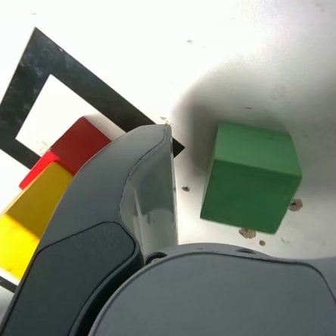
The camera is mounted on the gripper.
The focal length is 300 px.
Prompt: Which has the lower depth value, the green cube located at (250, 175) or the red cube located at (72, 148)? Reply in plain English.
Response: Pretty sure it's the green cube.

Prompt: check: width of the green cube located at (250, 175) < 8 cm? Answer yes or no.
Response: Yes.

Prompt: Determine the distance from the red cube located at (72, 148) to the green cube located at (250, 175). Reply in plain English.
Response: It comes to 9.5 cm.

